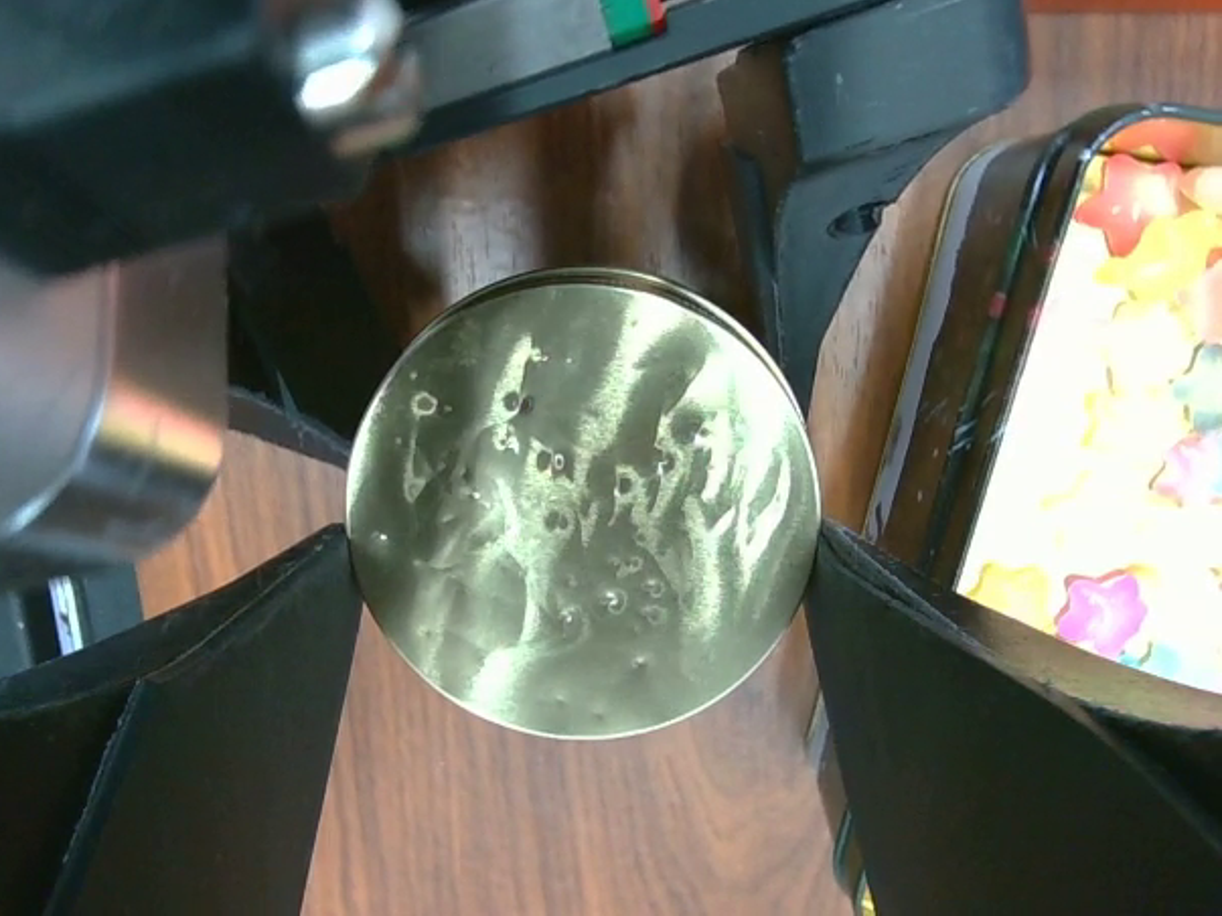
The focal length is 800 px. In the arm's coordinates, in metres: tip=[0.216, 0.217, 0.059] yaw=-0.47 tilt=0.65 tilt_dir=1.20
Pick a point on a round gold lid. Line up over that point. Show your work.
Round gold lid: at (584, 501)
Going straight down, the gripper lands at: (582, 538)
Error right in the picture ≈ 0.002 m
Error up in the picture ≈ 0.012 m
Picture right, in the arm's axes = (cos(yaw), sin(yaw)) = (cos(-0.47), sin(-0.47)) = (0.892, -0.453)
Picture up, in the arm's axes = (-sin(yaw), cos(yaw)) = (0.453, 0.892)
Move = error right × picture right + error up × picture up = 0.002 × (0.892, -0.453) + 0.012 × (0.453, 0.892) = (0.007, 0.010) m
Target = tip + move = (0.216, 0.217) + (0.007, 0.010) = (0.223, 0.227) m
Distance to move = √(0.007² + 0.010²) = 0.012 m
Lined up before moving (within 0.02 m)? 0.012 < 0.02, so yes
